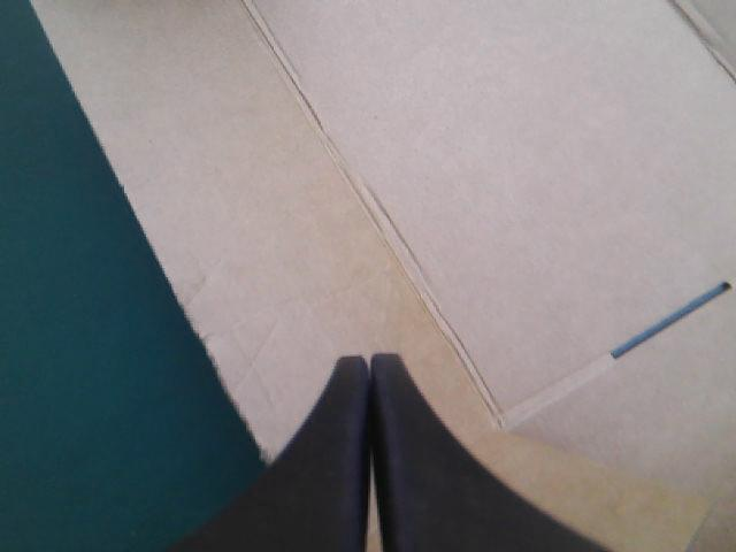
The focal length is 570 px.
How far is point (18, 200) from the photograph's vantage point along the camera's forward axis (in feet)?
0.99

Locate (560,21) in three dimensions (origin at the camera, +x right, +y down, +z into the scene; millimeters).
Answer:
(97, -112, 283)

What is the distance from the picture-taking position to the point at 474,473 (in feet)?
0.24

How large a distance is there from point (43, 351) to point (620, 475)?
27.4cm

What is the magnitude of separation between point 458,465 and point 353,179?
215 millimetres

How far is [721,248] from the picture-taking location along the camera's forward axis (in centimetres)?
25.4

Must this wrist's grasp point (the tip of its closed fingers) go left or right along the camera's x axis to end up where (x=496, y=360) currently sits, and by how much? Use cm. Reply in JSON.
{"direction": "right", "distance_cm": 5.8}

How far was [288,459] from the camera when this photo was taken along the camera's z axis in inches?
3.12

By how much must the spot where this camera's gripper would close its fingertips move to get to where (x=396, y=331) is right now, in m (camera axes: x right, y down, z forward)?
(0.014, 0.008, 0.145)

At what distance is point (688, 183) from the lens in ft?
0.86

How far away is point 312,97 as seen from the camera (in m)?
0.29

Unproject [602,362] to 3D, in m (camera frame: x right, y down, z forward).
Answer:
(0.105, 0.051, 0.252)

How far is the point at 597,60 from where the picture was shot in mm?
277

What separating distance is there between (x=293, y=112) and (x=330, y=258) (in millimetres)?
79

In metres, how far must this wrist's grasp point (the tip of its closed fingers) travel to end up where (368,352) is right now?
0.15

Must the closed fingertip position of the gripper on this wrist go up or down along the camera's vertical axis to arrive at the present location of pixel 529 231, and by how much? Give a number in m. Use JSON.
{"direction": "up", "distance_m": 0.039}

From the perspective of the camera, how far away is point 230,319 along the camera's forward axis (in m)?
0.28

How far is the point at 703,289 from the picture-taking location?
0.25 m

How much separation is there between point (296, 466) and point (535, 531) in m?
0.03

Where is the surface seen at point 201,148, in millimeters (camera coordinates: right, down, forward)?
(-83, -51, 293)

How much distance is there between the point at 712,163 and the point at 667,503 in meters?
0.15

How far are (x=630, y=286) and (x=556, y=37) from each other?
0.413 feet
